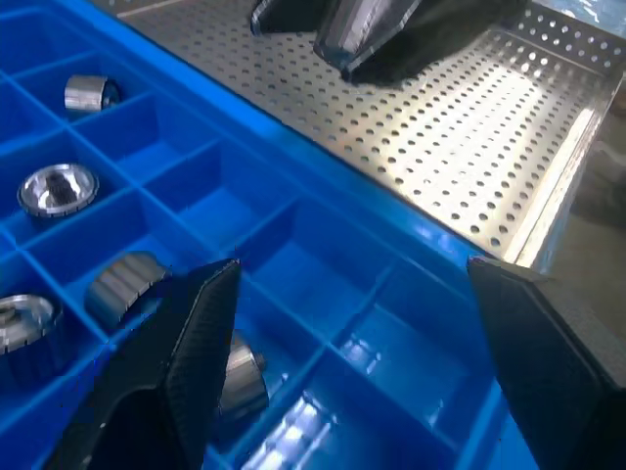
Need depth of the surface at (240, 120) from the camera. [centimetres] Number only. 18.6
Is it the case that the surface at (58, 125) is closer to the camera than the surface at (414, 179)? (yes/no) yes
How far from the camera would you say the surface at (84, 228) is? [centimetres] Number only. 16.4
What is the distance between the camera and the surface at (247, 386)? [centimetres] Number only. 13.2
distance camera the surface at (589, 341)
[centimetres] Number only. 6.2
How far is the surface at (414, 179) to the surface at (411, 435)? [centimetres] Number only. 17.9
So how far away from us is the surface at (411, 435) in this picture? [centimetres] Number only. 13.8
